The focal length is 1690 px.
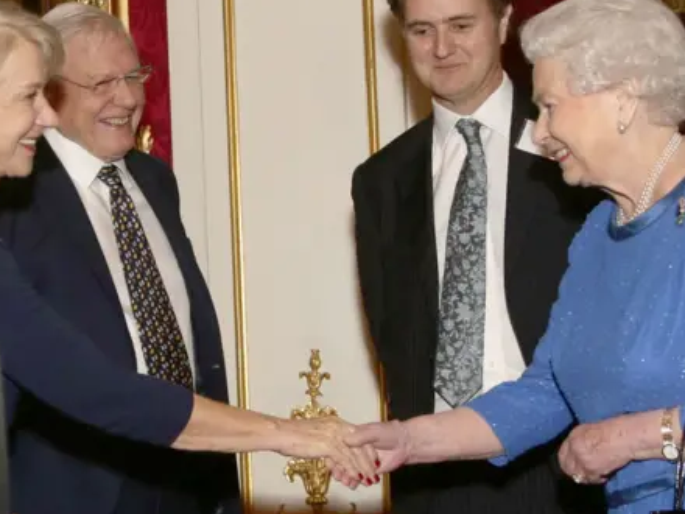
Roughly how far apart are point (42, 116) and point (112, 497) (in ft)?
3.06

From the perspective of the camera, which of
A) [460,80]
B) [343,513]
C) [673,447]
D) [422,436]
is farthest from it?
[343,513]

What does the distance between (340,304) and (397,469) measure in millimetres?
1501

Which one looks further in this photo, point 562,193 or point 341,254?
point 341,254

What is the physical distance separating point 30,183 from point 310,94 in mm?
1684

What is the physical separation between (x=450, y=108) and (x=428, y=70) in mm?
116

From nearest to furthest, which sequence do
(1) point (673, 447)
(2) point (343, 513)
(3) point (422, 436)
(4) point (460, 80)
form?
(1) point (673, 447) → (3) point (422, 436) → (4) point (460, 80) → (2) point (343, 513)

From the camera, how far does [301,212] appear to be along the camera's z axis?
5.63 m

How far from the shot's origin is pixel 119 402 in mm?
3369

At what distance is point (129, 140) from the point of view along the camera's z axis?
439cm

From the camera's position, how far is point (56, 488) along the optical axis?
150 inches

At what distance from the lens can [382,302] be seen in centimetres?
449

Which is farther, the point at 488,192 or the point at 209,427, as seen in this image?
the point at 488,192

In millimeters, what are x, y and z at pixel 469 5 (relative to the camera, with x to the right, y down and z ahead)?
(333, -659, 4439)

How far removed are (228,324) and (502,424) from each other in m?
2.16

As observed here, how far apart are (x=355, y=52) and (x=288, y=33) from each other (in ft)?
0.76

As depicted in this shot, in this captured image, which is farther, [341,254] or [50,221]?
[341,254]

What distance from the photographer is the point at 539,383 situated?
3.55m

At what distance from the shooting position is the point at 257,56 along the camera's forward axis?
222 inches

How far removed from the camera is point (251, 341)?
5599mm

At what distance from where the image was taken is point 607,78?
319cm

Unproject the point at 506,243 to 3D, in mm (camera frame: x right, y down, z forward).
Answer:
(406, -33, 4186)

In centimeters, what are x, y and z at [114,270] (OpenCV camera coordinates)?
(-56, 3, 415)
